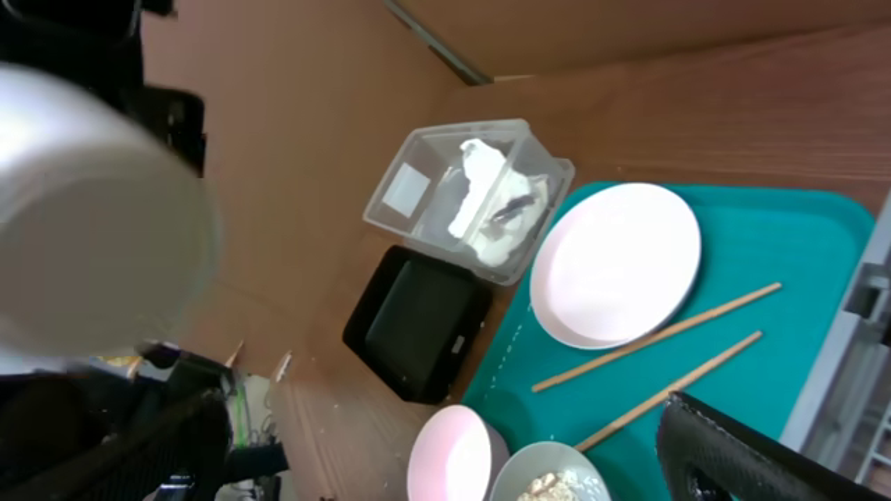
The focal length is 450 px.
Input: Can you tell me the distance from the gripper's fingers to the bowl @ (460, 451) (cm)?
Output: 43.4cm.
